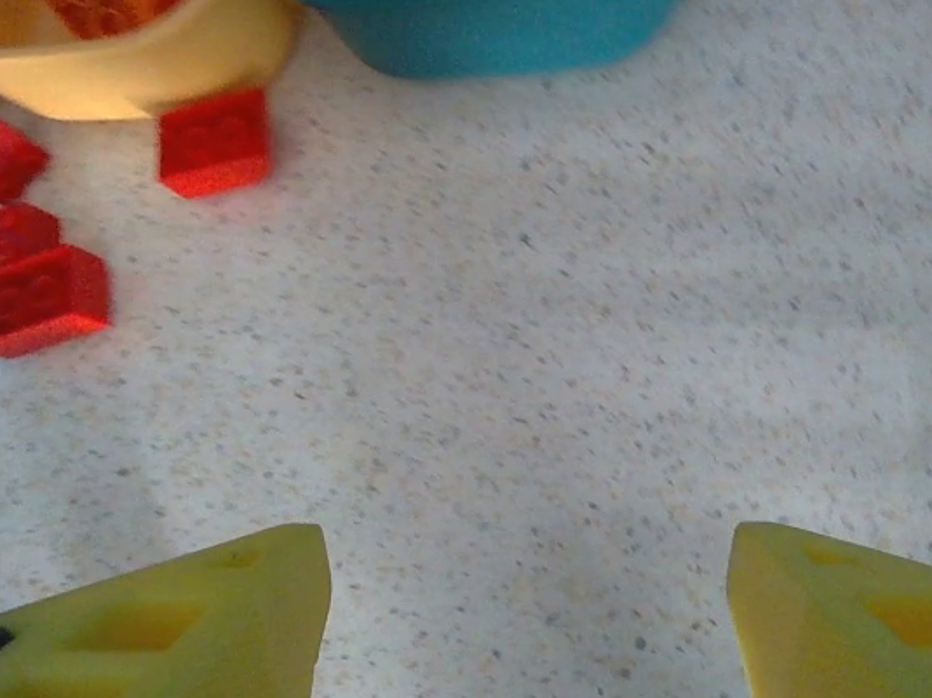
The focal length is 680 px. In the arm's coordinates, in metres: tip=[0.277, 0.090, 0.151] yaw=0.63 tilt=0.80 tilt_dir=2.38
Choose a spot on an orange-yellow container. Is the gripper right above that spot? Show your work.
Orange-yellow container: pixel (225, 37)
Going straight down, the gripper lands at: (602, 545)
Error right in the image ≈ -0.132 m
Error up in the image ≈ 0.184 m
Image right, in the arm's axes = (cos(yaw), sin(yaw)) = (cos(0.63), sin(0.63)) = (0.808, 0.589)
Image up, in the arm's axes = (-sin(yaw), cos(yaw)) = (-0.589, 0.808)
Move = error right × image right + error up × image up = -0.132 × (0.808, 0.589) + 0.184 × (-0.589, 0.808) = (-0.215, 0.071) m
Target = tip + move = (0.277, 0.090) + (-0.215, 0.071) = (0.062, 0.161) m
Length of the move = √((-0.215)² + 0.071²) = 0.226 m
Lined up (within 0.02 m)? 0.226 ≥ 0.02, so no
